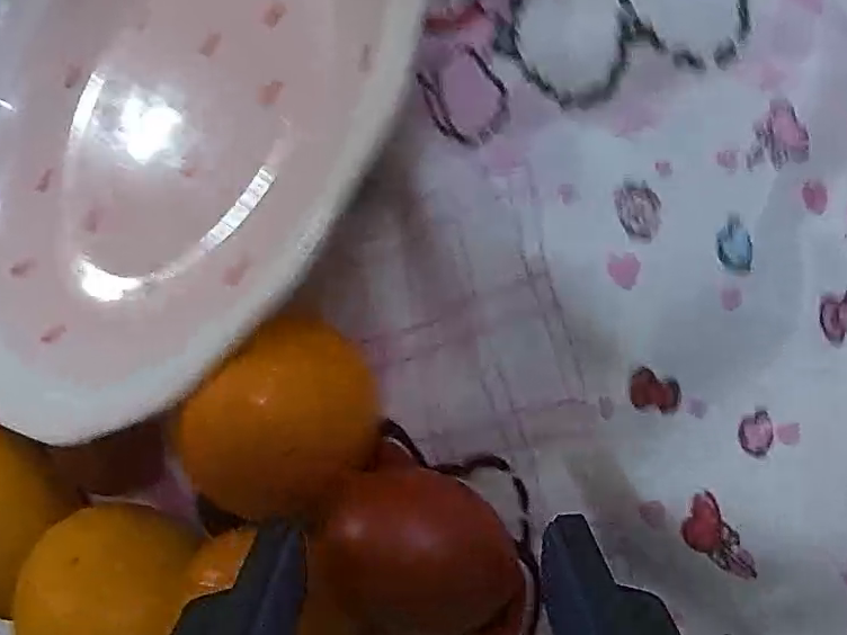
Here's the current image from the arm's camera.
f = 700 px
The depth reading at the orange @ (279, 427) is 128 millimetres.
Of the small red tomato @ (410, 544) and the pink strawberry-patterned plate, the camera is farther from the pink strawberry-patterned plate.
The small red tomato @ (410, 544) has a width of 38 millimetres.
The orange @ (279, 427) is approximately 44 millimetres in width.
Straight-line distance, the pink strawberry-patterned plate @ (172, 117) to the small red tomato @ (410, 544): 145 millimetres.
